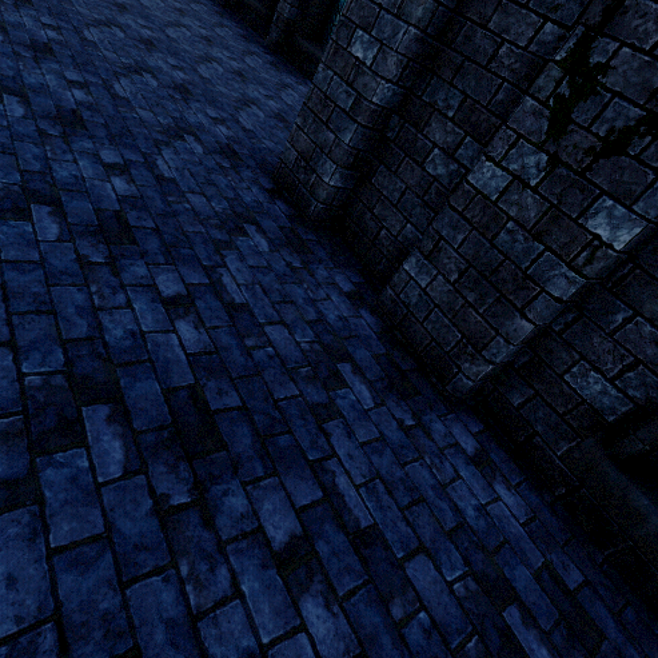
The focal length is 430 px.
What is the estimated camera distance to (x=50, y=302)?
2.04 m

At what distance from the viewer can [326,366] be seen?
8.90 feet

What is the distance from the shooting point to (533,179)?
8.39 ft

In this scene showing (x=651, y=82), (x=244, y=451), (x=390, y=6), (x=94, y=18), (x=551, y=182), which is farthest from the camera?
(x=94, y=18)

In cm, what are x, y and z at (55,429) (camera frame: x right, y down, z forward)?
(-110, 40, 164)

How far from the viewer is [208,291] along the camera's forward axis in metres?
2.67

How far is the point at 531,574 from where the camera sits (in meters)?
2.33

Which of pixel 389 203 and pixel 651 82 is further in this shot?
pixel 389 203

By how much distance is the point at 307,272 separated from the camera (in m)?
3.40

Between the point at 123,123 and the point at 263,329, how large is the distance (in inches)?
103

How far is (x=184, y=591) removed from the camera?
4.89 ft

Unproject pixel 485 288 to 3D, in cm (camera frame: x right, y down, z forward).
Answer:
(99, -26, 282)

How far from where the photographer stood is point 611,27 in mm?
2231

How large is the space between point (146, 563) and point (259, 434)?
756 millimetres

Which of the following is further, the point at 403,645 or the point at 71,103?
the point at 71,103

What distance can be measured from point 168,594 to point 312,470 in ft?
2.75

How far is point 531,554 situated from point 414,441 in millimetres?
828

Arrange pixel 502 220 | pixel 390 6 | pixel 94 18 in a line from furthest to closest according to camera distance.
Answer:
pixel 94 18 > pixel 390 6 > pixel 502 220

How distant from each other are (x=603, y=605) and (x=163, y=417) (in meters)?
2.52

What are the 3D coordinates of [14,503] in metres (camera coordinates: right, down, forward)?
(-1.09, 0.60, 1.41)

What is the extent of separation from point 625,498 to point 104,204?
3.52m

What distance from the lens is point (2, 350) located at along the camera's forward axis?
175 centimetres
